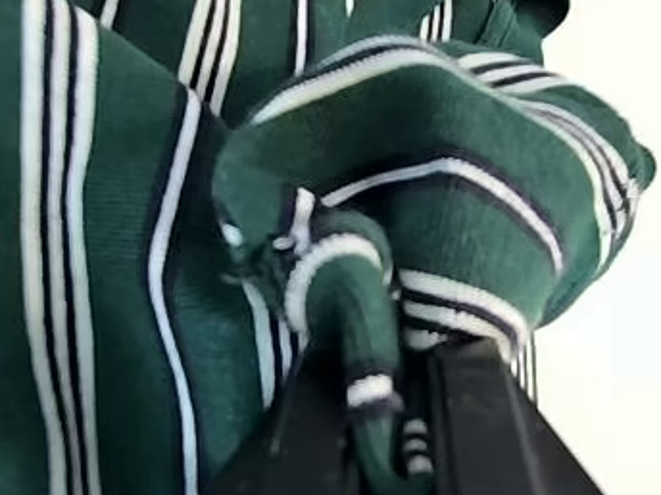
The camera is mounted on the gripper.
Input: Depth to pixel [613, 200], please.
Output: ~3.8in.
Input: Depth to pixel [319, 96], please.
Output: ~3.4in.
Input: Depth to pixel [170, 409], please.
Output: ~3.9in.
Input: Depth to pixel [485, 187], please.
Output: ~3.1in.
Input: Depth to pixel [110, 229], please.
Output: ~3.8in.
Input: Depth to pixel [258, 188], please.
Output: ~3.4in.
